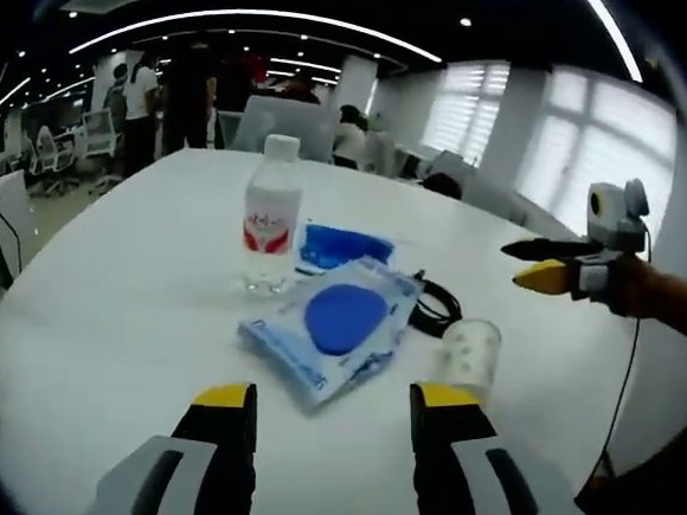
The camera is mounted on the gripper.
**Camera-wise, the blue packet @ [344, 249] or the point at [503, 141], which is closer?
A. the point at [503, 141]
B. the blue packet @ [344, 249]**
B

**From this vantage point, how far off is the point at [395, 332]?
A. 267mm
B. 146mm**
A

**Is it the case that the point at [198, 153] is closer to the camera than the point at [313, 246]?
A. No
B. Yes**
A

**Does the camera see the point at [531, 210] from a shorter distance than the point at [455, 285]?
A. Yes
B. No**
B

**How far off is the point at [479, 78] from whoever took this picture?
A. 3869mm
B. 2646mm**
B

